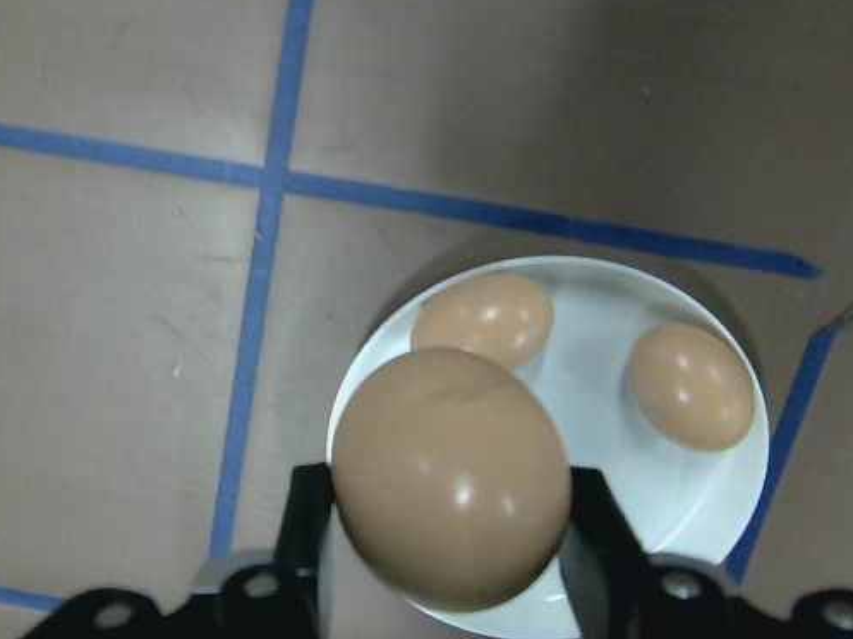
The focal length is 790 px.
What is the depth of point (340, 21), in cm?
31.1
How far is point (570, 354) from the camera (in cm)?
33.8
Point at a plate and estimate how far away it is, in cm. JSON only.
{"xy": [685, 500], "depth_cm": 35.1}
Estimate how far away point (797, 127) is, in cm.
31.1
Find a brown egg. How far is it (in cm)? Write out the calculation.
Location: (450, 461)
Edges: (409, 354), (492, 604)
Apparent span = √((492 - 409)² + (604 - 354)²) = 263 px
Actual span ≈ 4.4 cm
Depth = focal length × actual span / apparent span = 790 × 4.4 / 263 = 13.2 cm
